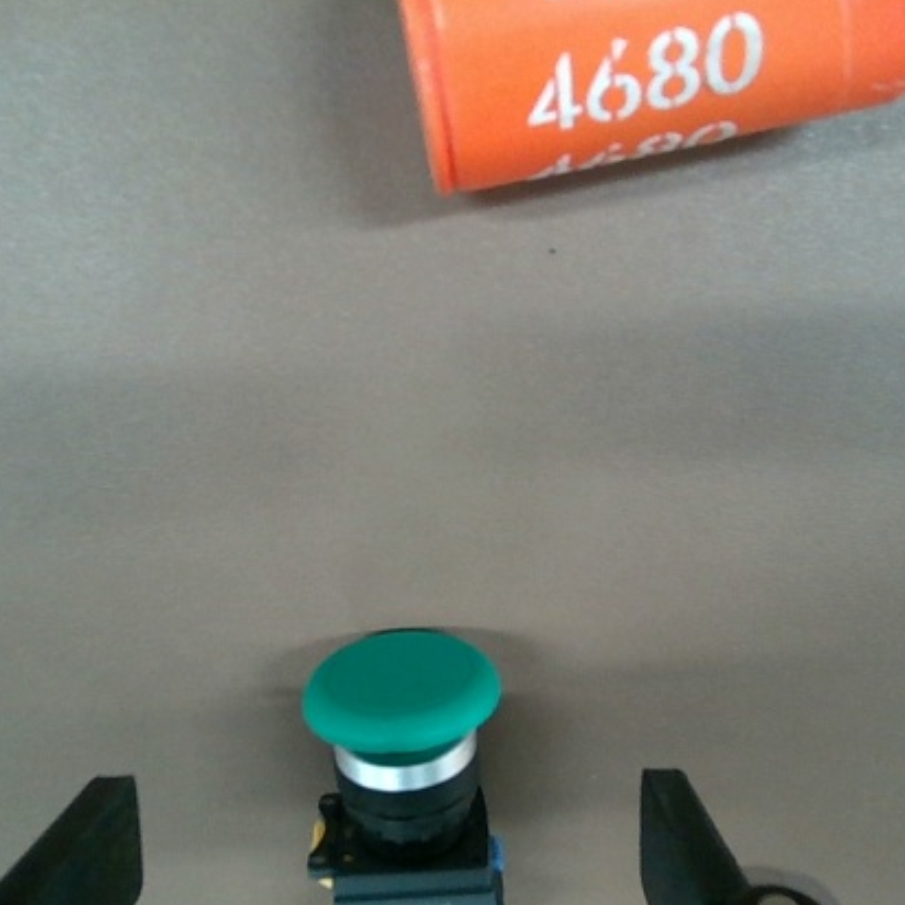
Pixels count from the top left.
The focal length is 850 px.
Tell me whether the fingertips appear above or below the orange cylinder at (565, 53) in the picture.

Below.

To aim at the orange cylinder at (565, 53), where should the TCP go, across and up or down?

2.8 cm to the right; 12.7 cm up.

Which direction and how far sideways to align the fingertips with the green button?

0.2 cm to the right.

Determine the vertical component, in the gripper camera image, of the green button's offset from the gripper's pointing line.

1.9 cm up.

